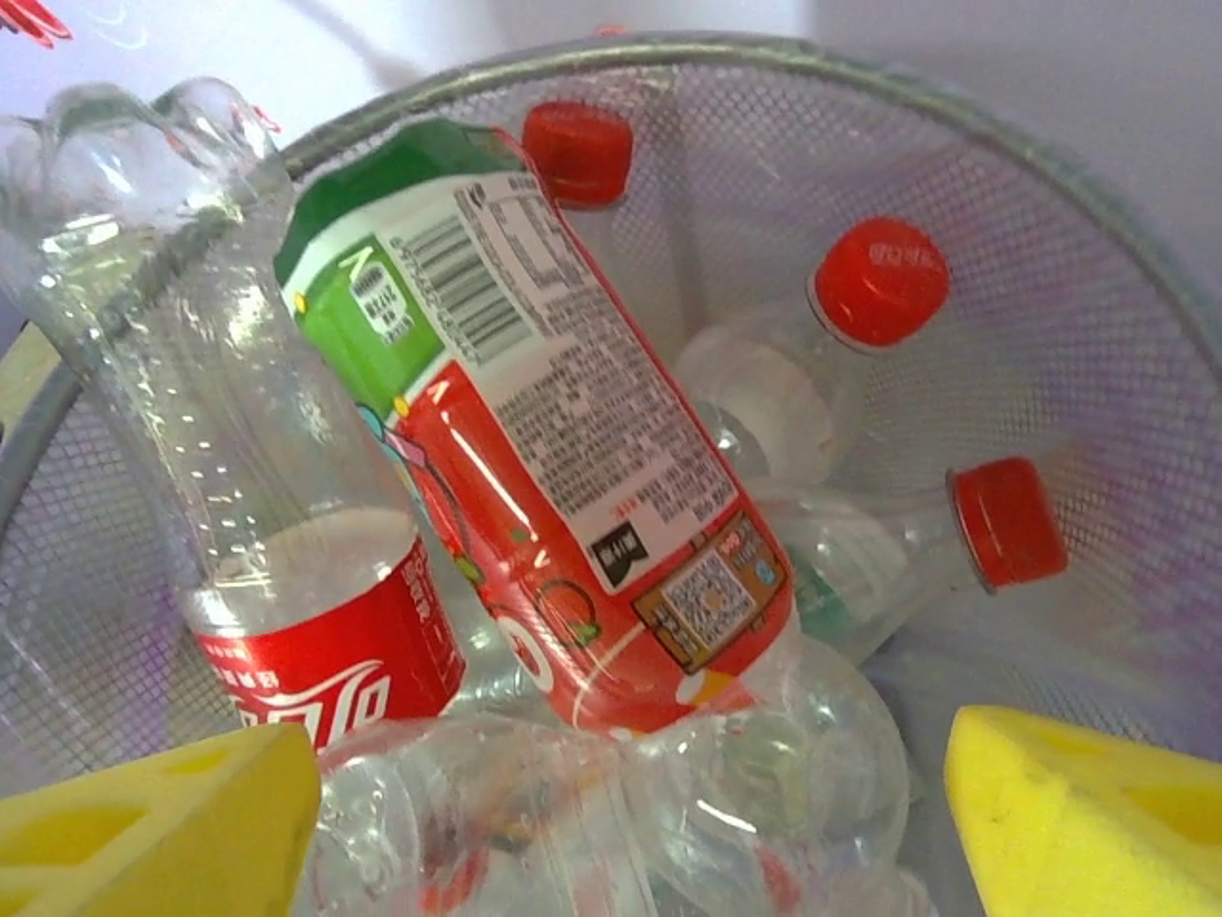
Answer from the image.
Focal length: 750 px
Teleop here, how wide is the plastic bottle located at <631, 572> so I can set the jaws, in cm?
Best guess: 5.4 cm.
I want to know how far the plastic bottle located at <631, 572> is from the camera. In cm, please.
Roughly 13.5 cm from the viewpoint.
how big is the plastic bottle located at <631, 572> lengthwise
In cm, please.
It's about 12.2 cm long.
